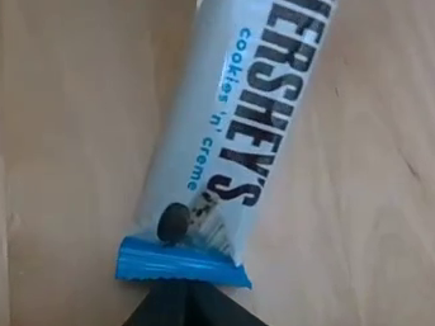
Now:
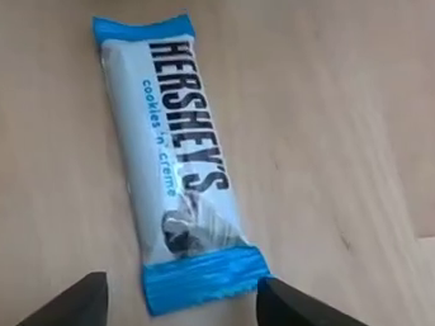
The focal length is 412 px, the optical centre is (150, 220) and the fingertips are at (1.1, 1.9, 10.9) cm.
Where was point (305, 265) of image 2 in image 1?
[365, 196]
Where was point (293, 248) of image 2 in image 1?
[353, 179]
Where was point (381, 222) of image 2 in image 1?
out of view
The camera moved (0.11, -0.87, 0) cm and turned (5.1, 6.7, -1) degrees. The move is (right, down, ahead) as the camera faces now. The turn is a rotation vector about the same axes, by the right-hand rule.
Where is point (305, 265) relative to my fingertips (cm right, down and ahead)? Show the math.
Match in image 1: (365, 196)
Lens distortion: small
Corrected for the turn = (365, 196) rotated by (-5.1, -6.7, 1) degrees = (307, 236)
Disparity in y = 236 - 265 = -29 px
Pixels from centre = 236 - 220 = 16 px
Depth = (focal length * move down - pixels from centre * move ahead) / disparity = (412 * (-0.87) - 16 * 0) / (-29) = (-358.44 - 0) / (-29) = -358.44 / (-29) = 12.4 cm
Right of the camera = (x - centre x) * depth / focal length = (305 - 150) * 12.4 / 412 = 4.7 cm
Down from the camera = (y - centre y) * depth / focal length = (265 - 220) * 12.4 / 412 = 1.4 cm
From the fingertips = (right, down, depth) - fingertips = (4.7, 1.4, 12.4) - (1.1, 1.9, 10.9) = (3.6, -0.5, 1.5) cm
Between the fingers? maybe
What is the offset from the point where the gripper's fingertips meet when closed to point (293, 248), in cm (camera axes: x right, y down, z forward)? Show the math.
Match in image 1: (353, 179)
Lens distortion: small
Corrected for the turn = (353, 179) rotated by (-5.1, -6.7, 1) degrees = (296, 220)
Disparity in y = 220 - 248 = -28 px
Pixels from centre = 220 - 220 = 0 px
Depth = (focal length * move down - pixels from centre * move ahead) / disparity = (412 * (-0.87) - 0 * 0) / (-28) = (-358.44 - 0) / (-28) = -358.44 / (-28) = 12.8 cm
Right of the camera = (x - centre x) * depth / focal length = (293 - 150) * 12.8 / 412 = 4.4 cm
Down from the camera = (y - centre y) * depth / focal length = (248 - 220) * 12.8 / 412 = 0.9 cm
From the fingertips = (right, down, depth) - fingertips = (4.4, 0.9, 12.8) - (1.1, 1.9, 10.9) = (3.3, -1.0, 1.9) cm
Between the fingers? no
